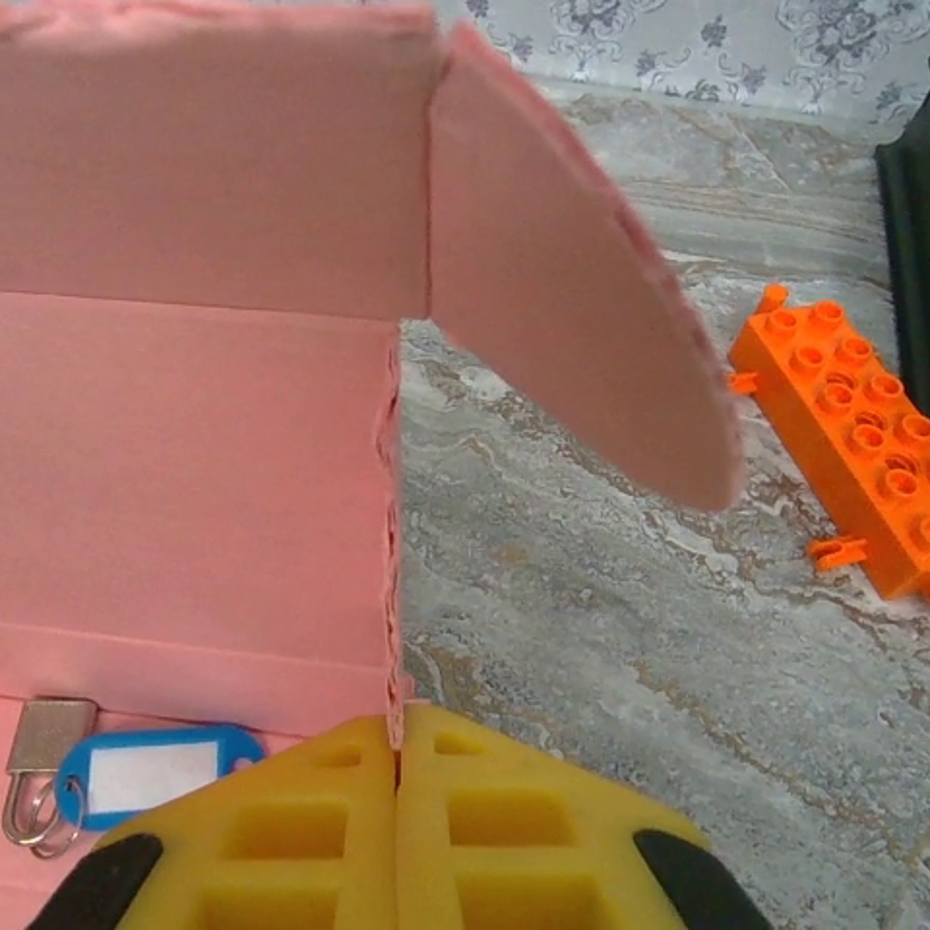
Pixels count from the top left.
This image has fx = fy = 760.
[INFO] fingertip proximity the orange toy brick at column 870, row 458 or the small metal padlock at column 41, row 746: the small metal padlock
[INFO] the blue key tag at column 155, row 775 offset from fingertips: left: 52 millimeters; down: 62 millimeters; forward: 53 millimeters
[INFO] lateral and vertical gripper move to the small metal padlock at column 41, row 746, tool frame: left: 82 millimeters; down: 62 millimeters
